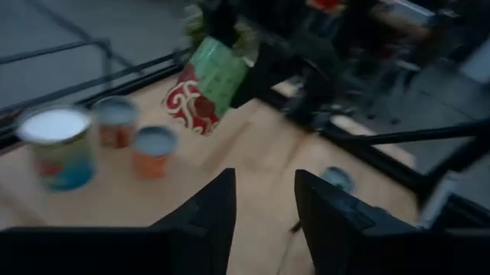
**fingertips—the can at pixel [53, 126] distance? Tell me briefly.**
Something like 29.3 cm.

